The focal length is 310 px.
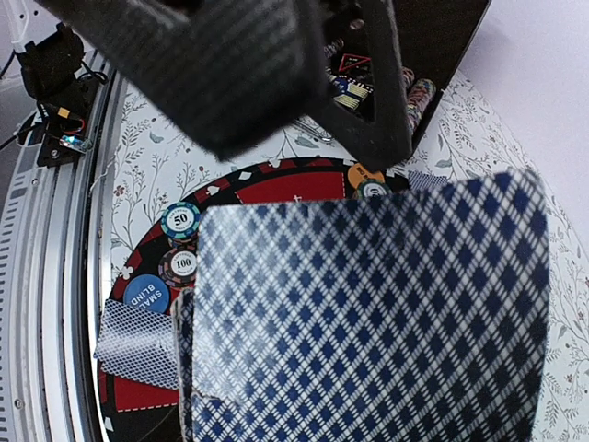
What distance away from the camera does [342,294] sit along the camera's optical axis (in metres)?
0.04

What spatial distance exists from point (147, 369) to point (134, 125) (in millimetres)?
319

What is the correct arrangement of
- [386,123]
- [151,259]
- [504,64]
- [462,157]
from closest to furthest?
[386,123]
[151,259]
[462,157]
[504,64]

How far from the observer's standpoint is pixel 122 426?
0.21 meters

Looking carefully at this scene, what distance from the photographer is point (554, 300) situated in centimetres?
33.5

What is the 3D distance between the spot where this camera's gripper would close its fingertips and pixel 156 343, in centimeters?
21.4

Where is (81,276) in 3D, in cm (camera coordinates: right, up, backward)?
(-23.6, -6.3, -28.5)

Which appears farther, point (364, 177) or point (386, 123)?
point (364, 177)

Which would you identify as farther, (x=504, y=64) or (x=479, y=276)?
(x=504, y=64)

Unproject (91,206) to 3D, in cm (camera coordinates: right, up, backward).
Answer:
(-25.5, 1.5, -33.4)

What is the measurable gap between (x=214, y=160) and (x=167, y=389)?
26.1cm

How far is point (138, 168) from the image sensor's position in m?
0.35

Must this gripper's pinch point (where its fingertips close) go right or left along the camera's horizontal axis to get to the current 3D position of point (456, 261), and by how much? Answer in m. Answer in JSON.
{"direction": "right", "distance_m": 0.020}

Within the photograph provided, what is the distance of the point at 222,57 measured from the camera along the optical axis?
0.03m

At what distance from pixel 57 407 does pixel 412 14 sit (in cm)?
71.8

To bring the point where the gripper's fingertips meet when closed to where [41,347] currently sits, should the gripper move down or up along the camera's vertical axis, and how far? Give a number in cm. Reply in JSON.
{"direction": "down", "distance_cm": 7.9}

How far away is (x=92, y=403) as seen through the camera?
8.72 inches

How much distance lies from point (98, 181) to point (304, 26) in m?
0.42

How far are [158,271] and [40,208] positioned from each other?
195 millimetres

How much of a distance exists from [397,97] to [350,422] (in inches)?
3.45

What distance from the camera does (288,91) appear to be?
2.8 centimetres

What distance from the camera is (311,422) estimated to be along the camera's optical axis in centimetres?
4.2

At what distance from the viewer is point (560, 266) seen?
0.37 metres

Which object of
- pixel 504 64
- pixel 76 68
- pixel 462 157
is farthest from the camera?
pixel 504 64

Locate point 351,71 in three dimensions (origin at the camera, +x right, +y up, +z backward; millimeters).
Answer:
(94, 253, -491)

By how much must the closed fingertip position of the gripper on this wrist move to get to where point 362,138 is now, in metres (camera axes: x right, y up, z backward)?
(0.020, 0.078, -0.002)

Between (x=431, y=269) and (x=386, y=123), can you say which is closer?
(x=431, y=269)
